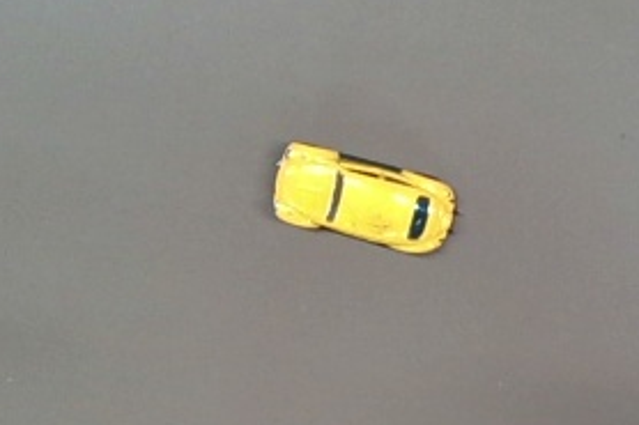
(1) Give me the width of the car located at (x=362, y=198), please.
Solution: About 0.045 metres.
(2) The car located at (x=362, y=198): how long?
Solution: About 0.108 metres.
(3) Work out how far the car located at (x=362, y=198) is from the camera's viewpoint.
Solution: About 0.508 metres.
